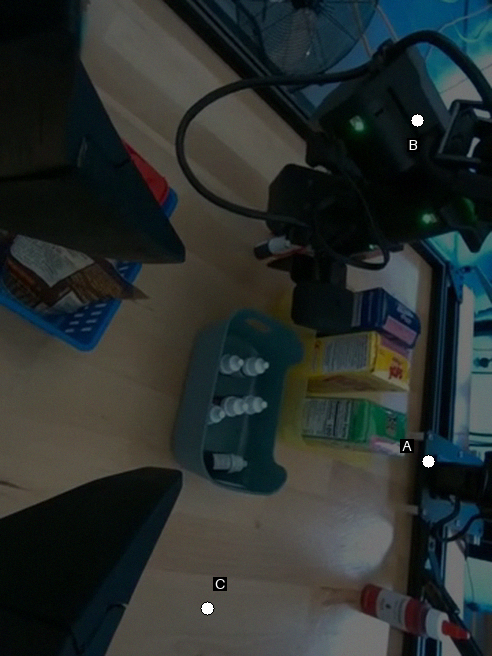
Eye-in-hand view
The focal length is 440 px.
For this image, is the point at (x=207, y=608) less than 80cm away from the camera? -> Yes
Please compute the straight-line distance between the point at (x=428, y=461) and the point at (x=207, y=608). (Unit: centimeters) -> Close to 40.3cm.
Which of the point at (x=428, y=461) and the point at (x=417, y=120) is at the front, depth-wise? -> The point at (x=417, y=120), it seems.
